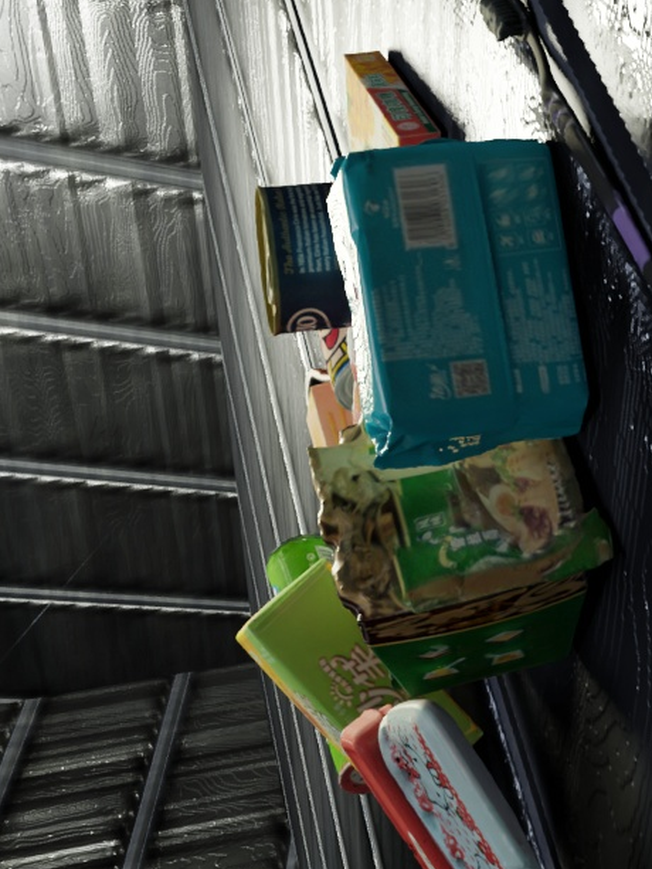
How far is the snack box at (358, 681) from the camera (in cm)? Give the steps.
Endpoints: (312, 564), (474, 741)
True size ≈ 17.0 cm
Size in the image = sqrt((474 - 312)^2 + (741 - 564)^2) = 240 px
Focal length ≈ 1300 px
Depth = focal length * true size / size in the image = 1300 * 17.0 / 240 = 92.1 cm
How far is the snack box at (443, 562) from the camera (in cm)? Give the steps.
Endpoints: (321, 535), (611, 535)
True size ≈ 13.3 cm
Size in the image = 611 - 321 = 290 px
Depth = focal length * true size / size in the image = 1300 * 13.3 / 290 = 59.6 cm
